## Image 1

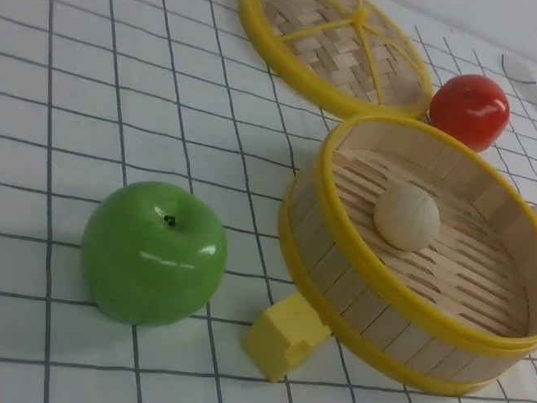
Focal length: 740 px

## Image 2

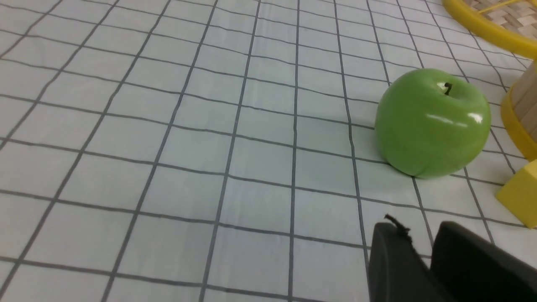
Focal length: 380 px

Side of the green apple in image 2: right.
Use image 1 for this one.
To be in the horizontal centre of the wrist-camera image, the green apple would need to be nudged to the right.
